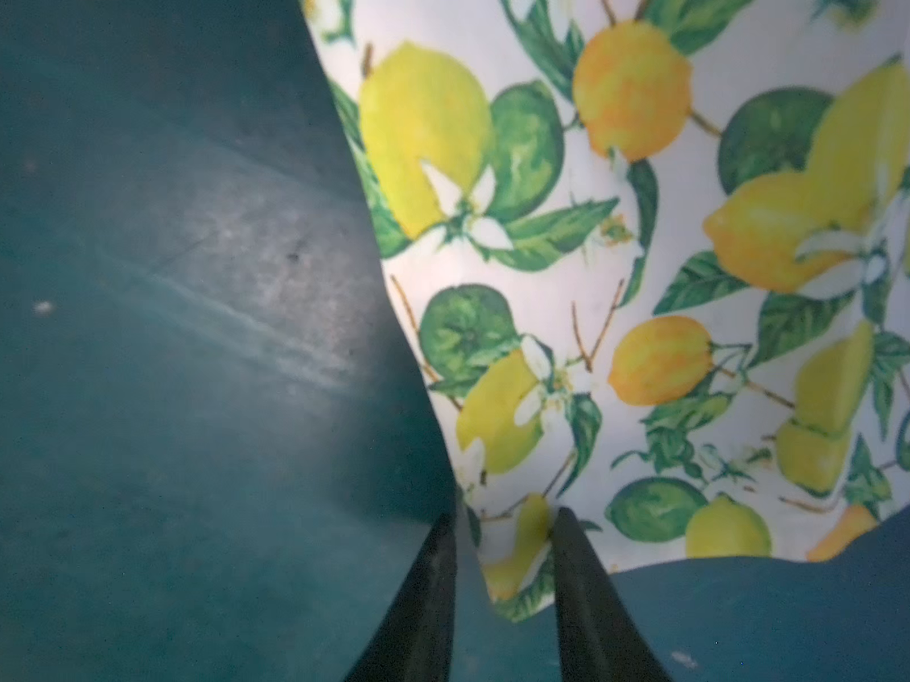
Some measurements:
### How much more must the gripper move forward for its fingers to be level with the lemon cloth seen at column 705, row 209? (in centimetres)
2.0 centimetres.

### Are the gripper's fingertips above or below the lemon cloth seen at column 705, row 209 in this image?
Below.

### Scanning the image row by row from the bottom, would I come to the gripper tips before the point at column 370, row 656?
No.

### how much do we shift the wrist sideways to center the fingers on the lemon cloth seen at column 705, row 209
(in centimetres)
Right 3.9 centimetres.

